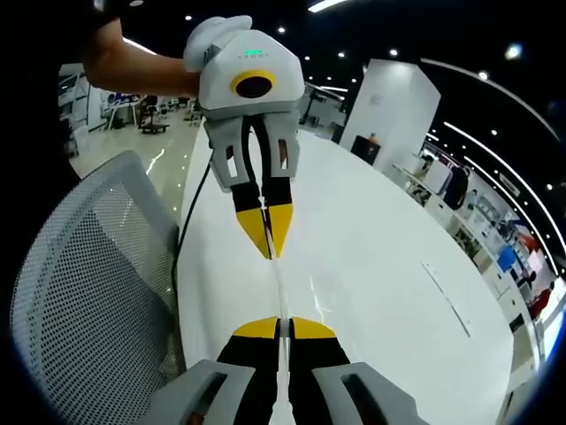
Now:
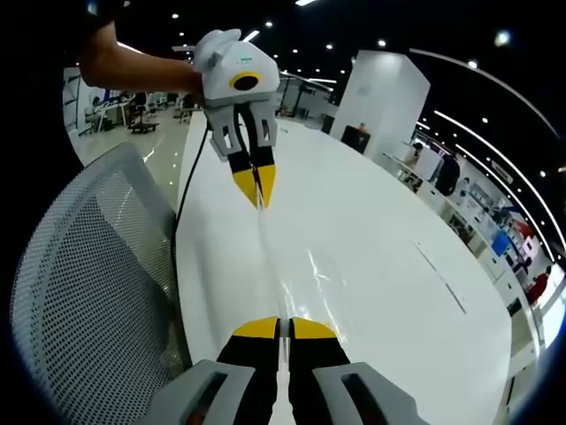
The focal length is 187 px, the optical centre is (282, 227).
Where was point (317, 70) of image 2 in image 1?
[329, 78]
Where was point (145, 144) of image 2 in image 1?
[154, 146]
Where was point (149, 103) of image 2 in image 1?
[161, 103]
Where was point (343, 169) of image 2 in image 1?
[352, 182]
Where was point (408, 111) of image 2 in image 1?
[418, 122]
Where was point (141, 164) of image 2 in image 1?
[142, 175]
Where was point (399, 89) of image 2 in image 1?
[410, 100]
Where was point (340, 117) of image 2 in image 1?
[351, 126]
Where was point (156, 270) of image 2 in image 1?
[158, 281]
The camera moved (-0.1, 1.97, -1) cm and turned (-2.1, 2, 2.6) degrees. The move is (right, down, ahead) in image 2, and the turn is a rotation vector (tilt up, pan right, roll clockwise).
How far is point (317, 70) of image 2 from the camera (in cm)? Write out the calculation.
In image 1: (329, 78)
Lens distortion: too large to triangulate
Depth ~ 383.0 cm
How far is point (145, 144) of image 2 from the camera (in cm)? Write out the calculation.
In image 1: (154, 146)
Lens distortion: too large to triangulate
Depth ~ 246.8 cm
